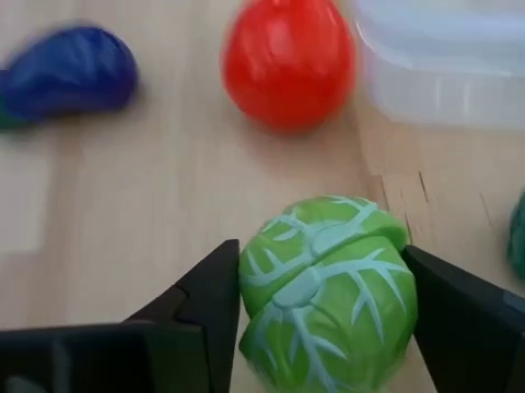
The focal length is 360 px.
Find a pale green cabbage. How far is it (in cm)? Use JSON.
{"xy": [325, 288], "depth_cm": 7.9}
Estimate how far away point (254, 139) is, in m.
0.16
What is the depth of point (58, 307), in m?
0.14
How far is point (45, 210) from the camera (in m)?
0.15
